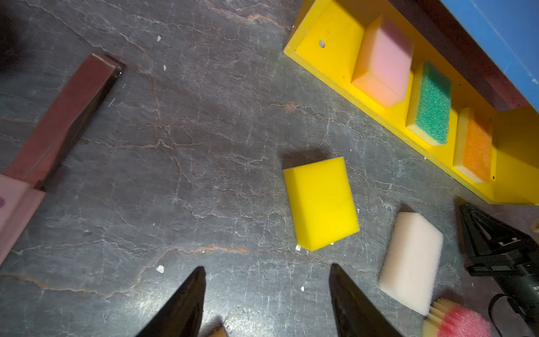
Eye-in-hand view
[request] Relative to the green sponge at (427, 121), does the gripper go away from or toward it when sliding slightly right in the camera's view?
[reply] Toward
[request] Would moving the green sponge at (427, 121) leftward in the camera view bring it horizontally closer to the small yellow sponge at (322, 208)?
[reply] Yes
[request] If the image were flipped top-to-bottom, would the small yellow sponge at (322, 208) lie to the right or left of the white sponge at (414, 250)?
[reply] Left
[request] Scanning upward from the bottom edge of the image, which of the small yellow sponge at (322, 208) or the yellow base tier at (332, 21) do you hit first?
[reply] The small yellow sponge
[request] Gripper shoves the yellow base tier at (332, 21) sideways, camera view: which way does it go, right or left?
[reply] Right
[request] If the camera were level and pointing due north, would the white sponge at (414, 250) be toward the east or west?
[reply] East
